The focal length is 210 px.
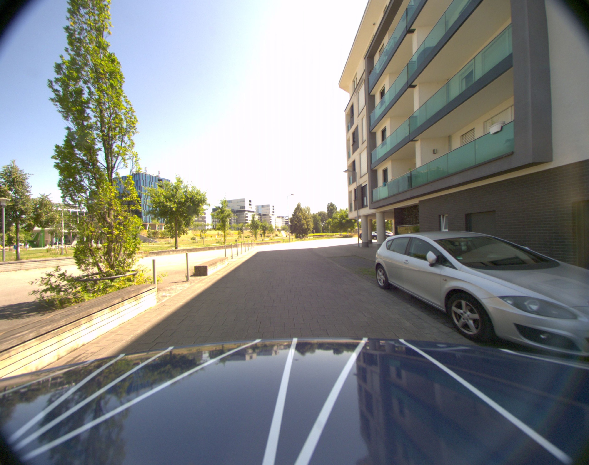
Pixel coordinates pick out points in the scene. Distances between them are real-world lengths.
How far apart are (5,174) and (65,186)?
20.8 m

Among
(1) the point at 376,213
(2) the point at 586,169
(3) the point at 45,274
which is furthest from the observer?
(1) the point at 376,213

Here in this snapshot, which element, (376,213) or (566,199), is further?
(376,213)

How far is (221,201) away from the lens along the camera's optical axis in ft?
103

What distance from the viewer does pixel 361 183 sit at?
19.1m

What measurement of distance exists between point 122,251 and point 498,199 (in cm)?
1165

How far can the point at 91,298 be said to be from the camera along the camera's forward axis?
453cm

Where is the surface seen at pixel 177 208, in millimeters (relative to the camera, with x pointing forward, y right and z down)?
(18820, -10738, -2436)

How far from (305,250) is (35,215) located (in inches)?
912

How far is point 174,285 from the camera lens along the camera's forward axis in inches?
278

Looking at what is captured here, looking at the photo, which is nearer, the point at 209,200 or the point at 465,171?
the point at 465,171

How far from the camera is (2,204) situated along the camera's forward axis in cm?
1519

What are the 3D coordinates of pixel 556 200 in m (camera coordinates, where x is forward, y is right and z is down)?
(5.50, 6.92, -0.90)

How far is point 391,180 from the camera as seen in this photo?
1371cm

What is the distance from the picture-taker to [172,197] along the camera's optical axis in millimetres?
19082

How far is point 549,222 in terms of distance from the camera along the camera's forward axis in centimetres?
565

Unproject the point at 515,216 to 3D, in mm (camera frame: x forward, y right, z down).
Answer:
(6473, 6879, -561)

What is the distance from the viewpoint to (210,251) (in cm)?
1903

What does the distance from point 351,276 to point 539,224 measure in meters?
5.47

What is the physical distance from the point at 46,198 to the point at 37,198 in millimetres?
761

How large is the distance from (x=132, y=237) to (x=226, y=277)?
3.56 metres

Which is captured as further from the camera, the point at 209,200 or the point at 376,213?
the point at 209,200

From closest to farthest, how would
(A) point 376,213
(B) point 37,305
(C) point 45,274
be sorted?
(B) point 37,305 → (C) point 45,274 → (A) point 376,213
